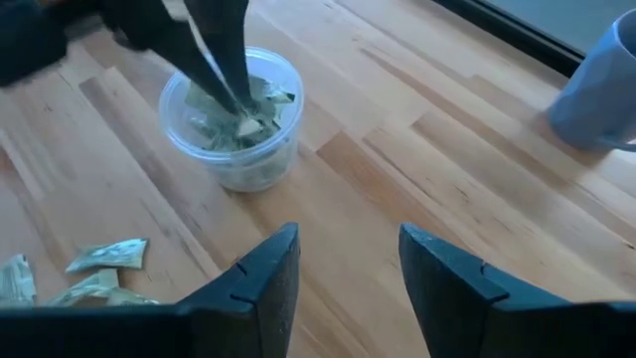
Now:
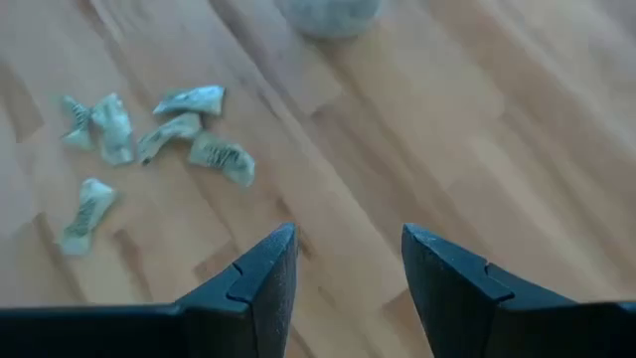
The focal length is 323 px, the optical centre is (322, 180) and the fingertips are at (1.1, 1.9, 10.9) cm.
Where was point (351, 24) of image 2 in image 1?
[266, 179]
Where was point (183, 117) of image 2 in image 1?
[99, 275]
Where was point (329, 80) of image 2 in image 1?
[249, 227]
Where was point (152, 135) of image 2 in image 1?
[60, 298]
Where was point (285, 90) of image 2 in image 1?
[208, 239]
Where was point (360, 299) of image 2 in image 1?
out of view
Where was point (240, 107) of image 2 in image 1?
[163, 258]
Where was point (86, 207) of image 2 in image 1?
out of view
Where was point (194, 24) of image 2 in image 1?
[120, 182]
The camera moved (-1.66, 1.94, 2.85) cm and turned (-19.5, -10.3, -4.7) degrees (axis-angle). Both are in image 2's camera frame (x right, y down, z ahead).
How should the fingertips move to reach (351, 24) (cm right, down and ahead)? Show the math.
Match in image 1: (266, 179)
Lens distortion: small
With the camera's turn undone = (266, 179) rotated by (19.5, 10.3, 4.7) degrees = (328, 63)
Parallax in y = 63 - 24 = 39 px
Pixels from centre = 63 - 180 = -117 px
Depth = (focal length * move down - pixels from centre * move ahead) / parallax = (323 * 1.94 - (-117) * 2.85) / 39 = (626.62 - (-333.45)) / 39 = 960.07 / 39 = 24.6 cm
Right of the camera = (x - centre x) * depth / focal length = (351 - 322) * 24.6 / 323 = 2.2 cm
Down from the camera = (y - centre y) * depth / focal length = (24 - 180) * 24.6 / 323 = -11.9 cm
From the fingertips = (right, down, depth) - fingertips = (2.2, -11.9, 24.6) - (1.1, 1.9, 10.9) = (1.1, -13.8, 13.7) cm
Between the fingers? no
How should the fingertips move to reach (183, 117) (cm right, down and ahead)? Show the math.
Match in image 1: (99, 275)
Lens distortion: small
With the camera's turn undone = (99, 275) rotated by (19.5, 10.3, 4.7) degrees = (179, 145)
Parallax in y = 145 - 117 = 28 px
Pixels from centre = 145 - 180 = -35 px
Depth = (focal length * move down - pixels from centre * move ahead) / parallax = (323 * 1.94 - (-35) * 2.85) / 28 = (626.62 - (-99.75)) / 28 = 726.37 / 28 = 25.9 cm
Right of the camera = (x - centre x) * depth / focal length = (183 - 322) * 25.9 / 323 = -11.1 cm
Down from the camera = (y - centre y) * depth / focal length = (117 - 180) * 25.9 / 323 = -5.1 cm
From the fingertips = (right, down, depth) - fingertips = (-11.1, -5.1, 25.9) - (1.1, 1.9, 10.9) = (-12.2, -7.0, 15.0) cm
Between the fingers? no
